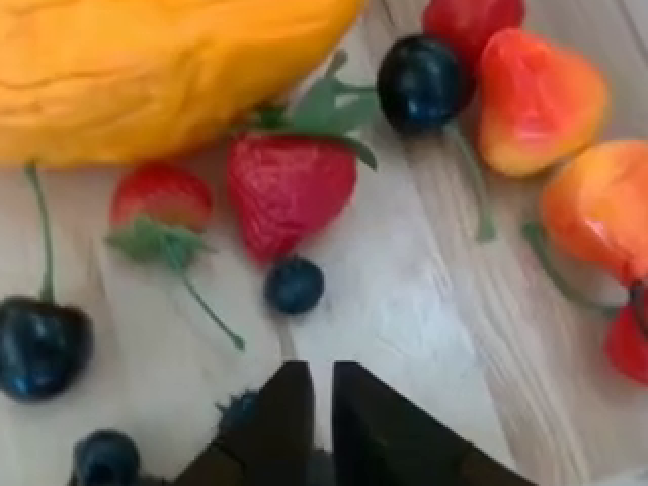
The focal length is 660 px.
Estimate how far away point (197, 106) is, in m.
0.146
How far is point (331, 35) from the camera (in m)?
0.144
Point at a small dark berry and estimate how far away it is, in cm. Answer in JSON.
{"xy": [292, 286], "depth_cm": 16.2}
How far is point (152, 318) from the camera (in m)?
0.171
